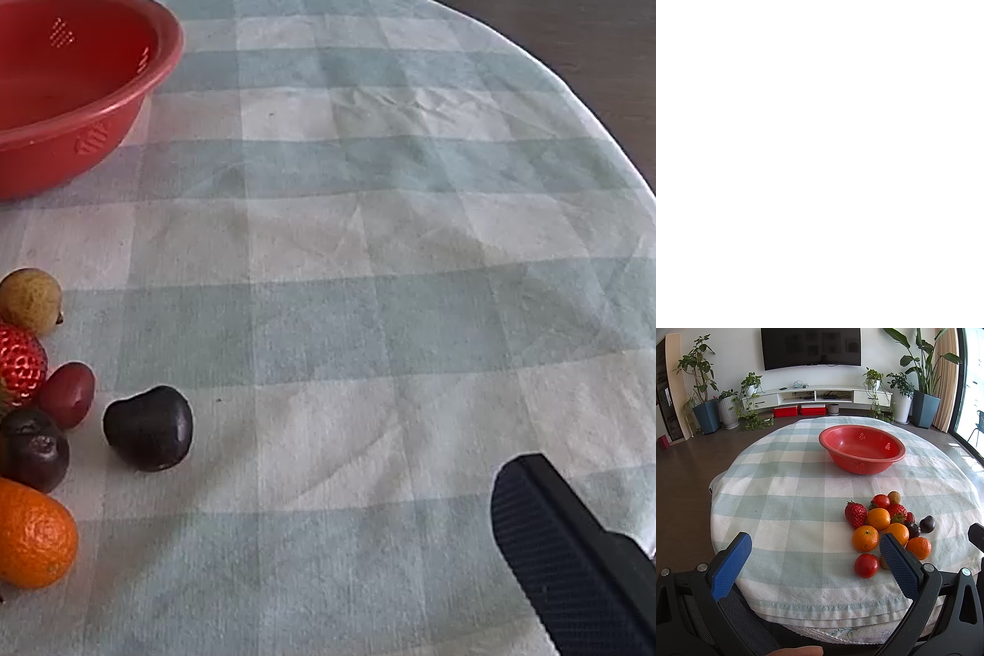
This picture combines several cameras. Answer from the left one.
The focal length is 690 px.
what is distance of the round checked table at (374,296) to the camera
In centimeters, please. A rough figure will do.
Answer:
Depth: 29 cm.
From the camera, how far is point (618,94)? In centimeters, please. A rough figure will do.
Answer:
It's about 142 cm away.
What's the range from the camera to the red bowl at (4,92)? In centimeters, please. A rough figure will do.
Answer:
37 cm.
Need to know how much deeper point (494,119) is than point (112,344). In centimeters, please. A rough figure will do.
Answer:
13 cm farther.
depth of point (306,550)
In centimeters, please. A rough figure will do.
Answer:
Looks like 21 cm.
